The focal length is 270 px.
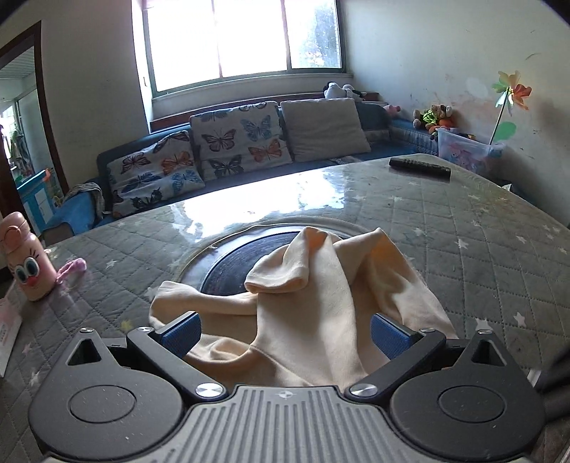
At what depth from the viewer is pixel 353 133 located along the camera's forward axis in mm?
1837

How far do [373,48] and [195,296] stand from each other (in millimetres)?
2822

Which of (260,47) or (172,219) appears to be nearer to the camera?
(172,219)

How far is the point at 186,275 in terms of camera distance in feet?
1.129

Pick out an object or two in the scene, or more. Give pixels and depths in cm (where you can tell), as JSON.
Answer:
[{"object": "tissue pack", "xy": [7, 331]}, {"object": "black remote", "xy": [420, 166], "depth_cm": 58.8}, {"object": "dark round inset", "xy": [235, 264], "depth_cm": 35.7}, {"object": "pink cartoon bottle", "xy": [25, 267]}, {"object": "cream garment", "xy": [314, 313], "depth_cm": 23.1}]

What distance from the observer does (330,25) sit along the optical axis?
7.140 feet

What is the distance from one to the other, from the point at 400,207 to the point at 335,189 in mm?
144

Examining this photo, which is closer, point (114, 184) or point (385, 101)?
point (114, 184)

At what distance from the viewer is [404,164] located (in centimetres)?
60.9

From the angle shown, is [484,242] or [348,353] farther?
[484,242]

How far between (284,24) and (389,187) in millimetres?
2738

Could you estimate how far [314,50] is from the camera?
2.312 metres

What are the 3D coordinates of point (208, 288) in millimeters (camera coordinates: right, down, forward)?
(-99, 48, 320)

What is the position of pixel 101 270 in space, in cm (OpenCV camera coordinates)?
(-31.3, 3.4, 36.4)

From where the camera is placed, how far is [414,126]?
5.662 feet

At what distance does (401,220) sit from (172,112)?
2.442 meters

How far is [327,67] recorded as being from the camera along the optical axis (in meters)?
2.460

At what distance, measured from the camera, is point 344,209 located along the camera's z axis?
45.5cm
